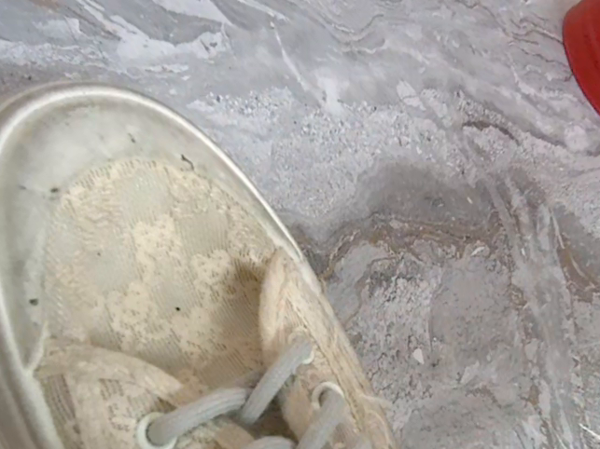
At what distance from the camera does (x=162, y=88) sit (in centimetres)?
24.0

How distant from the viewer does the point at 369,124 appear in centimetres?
28.3

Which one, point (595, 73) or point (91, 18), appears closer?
point (91, 18)

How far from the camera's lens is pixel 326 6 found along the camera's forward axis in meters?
0.300

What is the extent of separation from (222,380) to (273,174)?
10.2 centimetres

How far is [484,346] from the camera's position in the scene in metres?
0.262

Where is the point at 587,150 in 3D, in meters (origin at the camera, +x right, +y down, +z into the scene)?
(0.165, -0.038, 0.361)

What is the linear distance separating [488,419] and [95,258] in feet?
0.562

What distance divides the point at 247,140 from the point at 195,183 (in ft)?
0.265

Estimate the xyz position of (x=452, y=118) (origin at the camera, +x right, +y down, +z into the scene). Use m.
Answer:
(0.074, -0.046, 0.312)

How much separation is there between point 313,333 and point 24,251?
71 mm

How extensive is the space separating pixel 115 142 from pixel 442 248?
159 mm

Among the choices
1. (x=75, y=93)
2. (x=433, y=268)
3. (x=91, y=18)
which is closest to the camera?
(x=75, y=93)

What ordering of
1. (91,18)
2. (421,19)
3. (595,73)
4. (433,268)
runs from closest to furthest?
(91,18) → (433,268) → (421,19) → (595,73)

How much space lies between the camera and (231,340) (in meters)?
0.168

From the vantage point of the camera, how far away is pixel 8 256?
0.141 meters

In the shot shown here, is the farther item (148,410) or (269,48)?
(269,48)

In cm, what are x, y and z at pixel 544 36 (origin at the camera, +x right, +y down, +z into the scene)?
(14.5, -10.1, 38.4)

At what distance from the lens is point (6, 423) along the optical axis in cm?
13.9

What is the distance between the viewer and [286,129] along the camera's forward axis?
259mm

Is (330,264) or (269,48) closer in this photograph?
(330,264)

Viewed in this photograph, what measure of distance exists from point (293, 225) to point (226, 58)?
0.222ft

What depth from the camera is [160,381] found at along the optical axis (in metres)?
0.141
